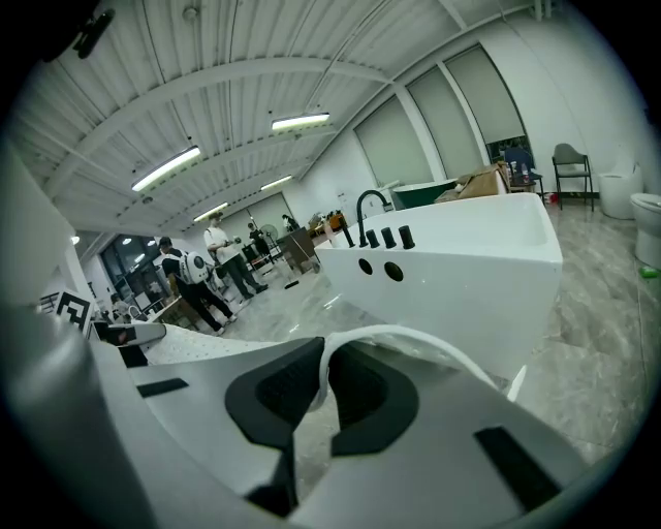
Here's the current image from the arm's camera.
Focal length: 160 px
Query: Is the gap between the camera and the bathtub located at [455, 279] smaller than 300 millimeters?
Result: no
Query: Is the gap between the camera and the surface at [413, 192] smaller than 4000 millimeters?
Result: yes
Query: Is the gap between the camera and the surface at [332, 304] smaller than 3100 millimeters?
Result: yes
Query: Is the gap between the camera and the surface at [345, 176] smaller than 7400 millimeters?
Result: yes
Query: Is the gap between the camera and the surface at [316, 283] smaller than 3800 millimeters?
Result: yes
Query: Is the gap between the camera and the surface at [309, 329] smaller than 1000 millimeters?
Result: no
